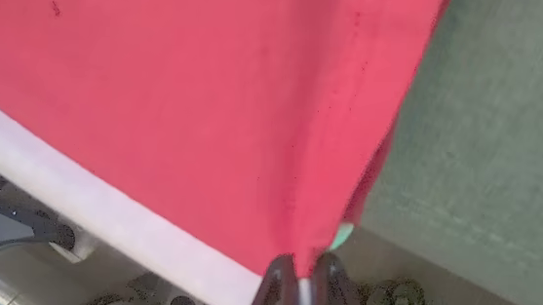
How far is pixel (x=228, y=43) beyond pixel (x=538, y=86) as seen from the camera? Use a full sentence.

Taking pixel (x=538, y=86) as the reference, pixel (x=228, y=43) is farther away by 20 mm.

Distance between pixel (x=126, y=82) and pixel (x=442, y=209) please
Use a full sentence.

Measured in 3D, the distance from pixel (x=126, y=82) to pixel (x=442, y=209) is 109 mm.

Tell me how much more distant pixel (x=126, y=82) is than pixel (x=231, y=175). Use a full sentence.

From the camera, pixel (x=126, y=82) is more distant than pixel (x=231, y=175) by 22 mm.

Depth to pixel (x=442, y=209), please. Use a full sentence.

The distance from the camera to pixel (x=442, y=209) comes out to 150 mm.

